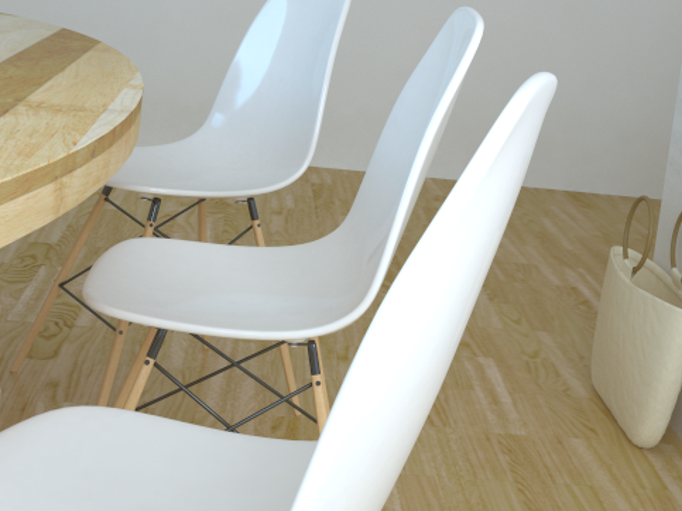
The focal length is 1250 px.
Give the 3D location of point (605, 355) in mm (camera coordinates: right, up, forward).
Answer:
(586, -221, 2796)

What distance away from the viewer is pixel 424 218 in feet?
14.6

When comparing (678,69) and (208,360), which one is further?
(678,69)

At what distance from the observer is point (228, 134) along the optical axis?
8.95 feet

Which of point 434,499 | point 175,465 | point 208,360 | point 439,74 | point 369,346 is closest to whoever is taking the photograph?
point 369,346

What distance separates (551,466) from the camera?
2.50 metres

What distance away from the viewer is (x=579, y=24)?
16.5 ft

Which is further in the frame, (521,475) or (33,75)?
(521,475)

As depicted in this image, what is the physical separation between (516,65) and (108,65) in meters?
3.26

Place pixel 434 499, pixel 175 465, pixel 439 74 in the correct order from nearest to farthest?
pixel 175 465 → pixel 439 74 → pixel 434 499

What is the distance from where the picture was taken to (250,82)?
2.71 m

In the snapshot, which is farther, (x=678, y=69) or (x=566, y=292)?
(x=678, y=69)

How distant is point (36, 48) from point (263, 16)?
0.70 metres

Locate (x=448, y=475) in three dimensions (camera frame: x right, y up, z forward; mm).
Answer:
(204, -408, 2418)

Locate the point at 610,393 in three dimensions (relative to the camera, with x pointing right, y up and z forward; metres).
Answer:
(0.59, -0.30, 2.75)

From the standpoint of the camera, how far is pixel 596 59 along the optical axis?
5.06 meters

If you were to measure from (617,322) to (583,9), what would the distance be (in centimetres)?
260

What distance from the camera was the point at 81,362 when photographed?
2789 millimetres

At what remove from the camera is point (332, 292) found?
1859 mm

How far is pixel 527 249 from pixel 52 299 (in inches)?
76.1

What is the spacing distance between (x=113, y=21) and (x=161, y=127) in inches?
18.1

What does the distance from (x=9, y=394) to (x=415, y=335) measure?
1846mm

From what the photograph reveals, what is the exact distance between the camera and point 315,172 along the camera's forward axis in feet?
16.4
